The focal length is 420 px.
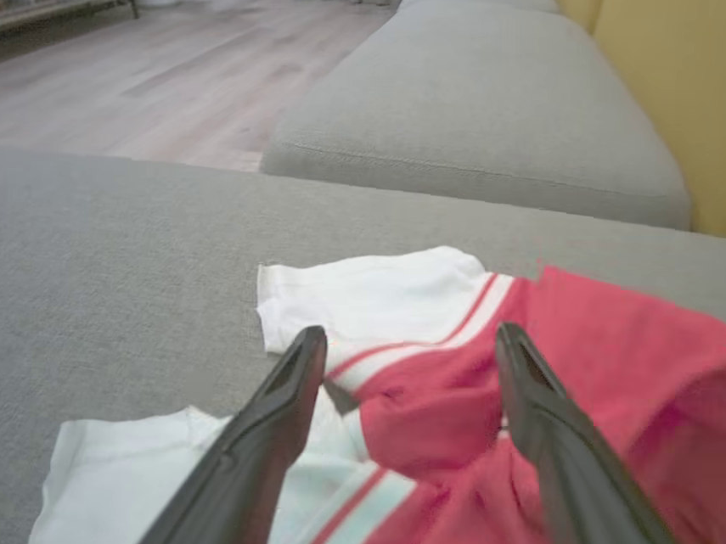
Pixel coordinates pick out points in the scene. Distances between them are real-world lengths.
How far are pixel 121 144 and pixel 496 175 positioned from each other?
123.0 centimetres

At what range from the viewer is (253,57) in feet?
6.676

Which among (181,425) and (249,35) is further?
(249,35)

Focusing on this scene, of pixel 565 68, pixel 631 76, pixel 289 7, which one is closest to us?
pixel 565 68

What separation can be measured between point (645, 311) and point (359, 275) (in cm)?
15.4

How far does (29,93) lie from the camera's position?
1.657m

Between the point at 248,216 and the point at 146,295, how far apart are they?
99 millimetres

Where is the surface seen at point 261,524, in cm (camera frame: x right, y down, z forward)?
(-1.7, 4.1, 6.7)

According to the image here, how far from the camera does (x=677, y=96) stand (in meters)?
0.609

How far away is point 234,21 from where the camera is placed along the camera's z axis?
259.2 centimetres

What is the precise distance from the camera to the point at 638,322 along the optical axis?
0.511ft

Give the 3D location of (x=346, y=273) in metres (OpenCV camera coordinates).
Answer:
(-0.010, 0.001, 0.260)

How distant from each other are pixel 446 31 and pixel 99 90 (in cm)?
141.2

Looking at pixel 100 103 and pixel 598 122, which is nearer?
pixel 598 122

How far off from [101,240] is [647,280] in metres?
0.379

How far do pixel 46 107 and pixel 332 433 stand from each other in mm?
1864

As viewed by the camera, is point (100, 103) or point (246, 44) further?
point (246, 44)

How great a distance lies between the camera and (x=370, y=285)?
0.823 feet

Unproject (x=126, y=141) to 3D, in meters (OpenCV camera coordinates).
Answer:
(-0.705, -0.389, 1.343)

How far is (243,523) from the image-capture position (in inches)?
2.42

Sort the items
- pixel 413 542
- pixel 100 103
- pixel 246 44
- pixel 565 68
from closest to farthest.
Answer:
pixel 413 542
pixel 565 68
pixel 100 103
pixel 246 44

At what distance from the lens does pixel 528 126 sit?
0.531 meters

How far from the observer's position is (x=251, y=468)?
2.69 inches
